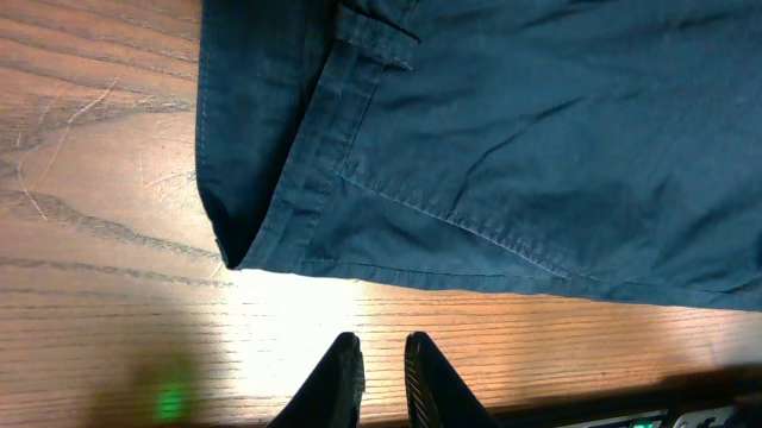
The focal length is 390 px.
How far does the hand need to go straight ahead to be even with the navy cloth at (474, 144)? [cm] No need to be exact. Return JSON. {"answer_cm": 11}
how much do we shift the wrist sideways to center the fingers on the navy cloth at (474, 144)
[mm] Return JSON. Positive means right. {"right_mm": 44}
